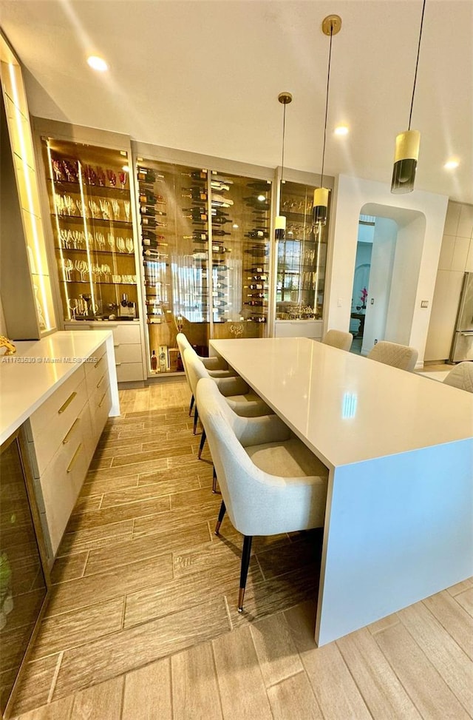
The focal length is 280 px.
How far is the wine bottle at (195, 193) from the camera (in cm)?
363.7
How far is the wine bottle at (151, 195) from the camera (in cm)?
346.1
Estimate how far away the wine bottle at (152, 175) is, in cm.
337.3
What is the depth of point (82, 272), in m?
3.305
